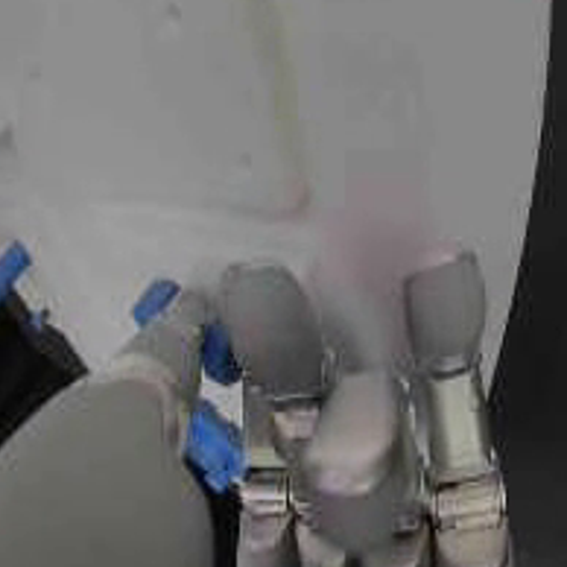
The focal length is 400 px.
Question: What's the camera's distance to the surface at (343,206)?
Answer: The depth is 9.3 centimetres.

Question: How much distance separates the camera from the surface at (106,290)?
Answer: The surface at (106,290) sits about 20.4 centimetres away.

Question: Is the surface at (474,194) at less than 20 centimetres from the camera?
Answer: Yes.

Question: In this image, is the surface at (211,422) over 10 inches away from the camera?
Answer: No.

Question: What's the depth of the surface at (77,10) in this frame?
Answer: Approximately 9.2 centimetres.

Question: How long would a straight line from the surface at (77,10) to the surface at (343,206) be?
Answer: 8.0 centimetres or so.

